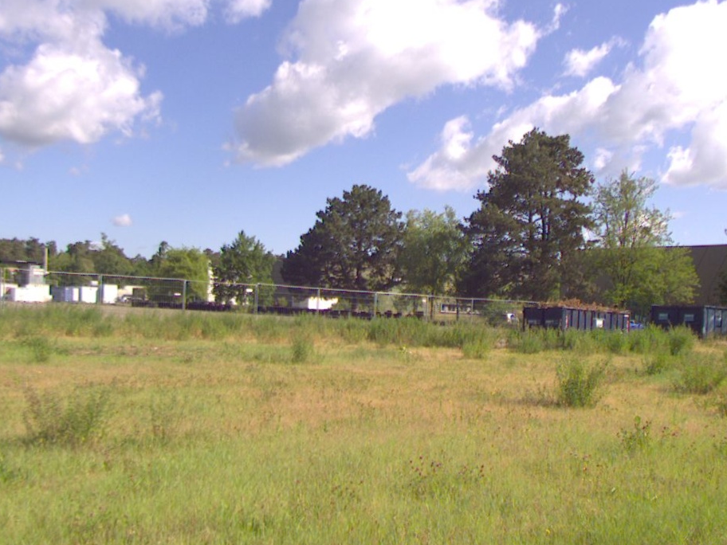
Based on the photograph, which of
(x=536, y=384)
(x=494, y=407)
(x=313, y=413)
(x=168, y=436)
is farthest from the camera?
(x=536, y=384)

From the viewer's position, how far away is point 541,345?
79.9ft

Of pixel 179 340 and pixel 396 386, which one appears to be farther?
pixel 179 340

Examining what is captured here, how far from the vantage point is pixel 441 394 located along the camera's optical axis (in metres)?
13.1

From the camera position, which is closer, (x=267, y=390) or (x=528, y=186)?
(x=267, y=390)

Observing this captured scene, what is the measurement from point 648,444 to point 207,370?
880 cm

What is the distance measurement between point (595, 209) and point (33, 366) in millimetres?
64664

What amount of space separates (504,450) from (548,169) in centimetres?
7066

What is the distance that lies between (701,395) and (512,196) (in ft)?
202

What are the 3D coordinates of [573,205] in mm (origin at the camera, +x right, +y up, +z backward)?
(19679, 5993, -75295)

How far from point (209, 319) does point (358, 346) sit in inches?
263

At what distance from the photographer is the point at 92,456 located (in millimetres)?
6855

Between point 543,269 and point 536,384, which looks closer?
point 536,384

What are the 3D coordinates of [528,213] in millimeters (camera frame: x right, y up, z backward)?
(16122, 5438, -78699)

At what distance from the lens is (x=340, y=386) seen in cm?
1376

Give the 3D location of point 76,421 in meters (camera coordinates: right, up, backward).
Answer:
(-2.67, -1.33, -7.22)

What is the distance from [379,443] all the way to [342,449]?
1.43 ft

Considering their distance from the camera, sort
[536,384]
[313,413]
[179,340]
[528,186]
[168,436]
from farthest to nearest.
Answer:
[528,186] > [179,340] > [536,384] > [313,413] > [168,436]

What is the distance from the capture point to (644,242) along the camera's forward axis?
69.6m

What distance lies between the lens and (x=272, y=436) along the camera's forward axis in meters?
8.06

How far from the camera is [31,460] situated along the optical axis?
6520mm

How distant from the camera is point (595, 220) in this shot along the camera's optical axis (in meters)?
77.6

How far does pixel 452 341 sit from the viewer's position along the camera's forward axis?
82.7ft
